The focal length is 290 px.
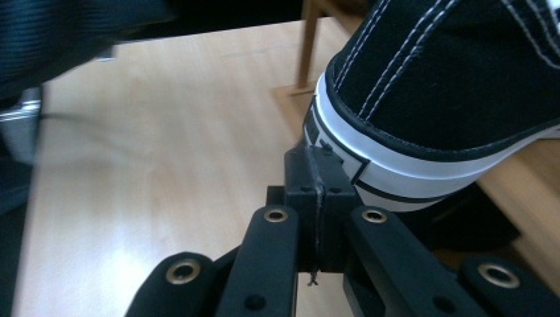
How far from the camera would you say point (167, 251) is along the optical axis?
287 millimetres

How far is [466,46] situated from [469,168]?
0.174 ft

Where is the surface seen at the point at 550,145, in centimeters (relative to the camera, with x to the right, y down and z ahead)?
(14.0, -0.6, 14.8)

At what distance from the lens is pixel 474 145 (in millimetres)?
120

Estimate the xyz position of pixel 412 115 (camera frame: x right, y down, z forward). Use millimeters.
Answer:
(56, -18, 120)

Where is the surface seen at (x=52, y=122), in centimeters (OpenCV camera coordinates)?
(-30.1, -4.8, 37.7)

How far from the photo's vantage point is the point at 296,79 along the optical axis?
0.427 meters

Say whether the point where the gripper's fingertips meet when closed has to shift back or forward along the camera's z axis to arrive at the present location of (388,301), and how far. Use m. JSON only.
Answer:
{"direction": "back", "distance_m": 0.058}

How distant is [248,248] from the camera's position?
2.50 inches

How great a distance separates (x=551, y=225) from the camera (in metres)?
0.117

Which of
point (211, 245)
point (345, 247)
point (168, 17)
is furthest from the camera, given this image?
point (211, 245)

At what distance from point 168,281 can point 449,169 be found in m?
0.122

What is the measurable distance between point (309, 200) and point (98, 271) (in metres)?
0.279

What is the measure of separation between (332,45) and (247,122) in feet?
0.819

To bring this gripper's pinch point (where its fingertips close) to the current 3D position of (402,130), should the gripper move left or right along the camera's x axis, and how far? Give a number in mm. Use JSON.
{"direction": "right", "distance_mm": 44}

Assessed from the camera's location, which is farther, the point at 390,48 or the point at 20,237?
the point at 20,237

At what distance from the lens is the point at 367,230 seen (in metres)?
0.069

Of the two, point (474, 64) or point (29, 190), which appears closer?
point (474, 64)

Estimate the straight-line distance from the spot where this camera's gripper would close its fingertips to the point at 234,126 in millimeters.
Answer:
296

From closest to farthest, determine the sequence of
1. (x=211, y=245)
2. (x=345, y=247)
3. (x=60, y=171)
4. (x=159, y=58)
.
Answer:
(x=345, y=247), (x=211, y=245), (x=60, y=171), (x=159, y=58)

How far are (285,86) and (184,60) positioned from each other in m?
0.180

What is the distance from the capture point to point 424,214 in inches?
9.44

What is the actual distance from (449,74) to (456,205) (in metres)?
0.173

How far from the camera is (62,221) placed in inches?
11.75

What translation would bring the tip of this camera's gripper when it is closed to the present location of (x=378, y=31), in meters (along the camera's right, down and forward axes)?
(0.032, -0.060, 0.007)

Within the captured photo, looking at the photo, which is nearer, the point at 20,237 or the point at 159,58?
the point at 20,237

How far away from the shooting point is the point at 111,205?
0.312 metres
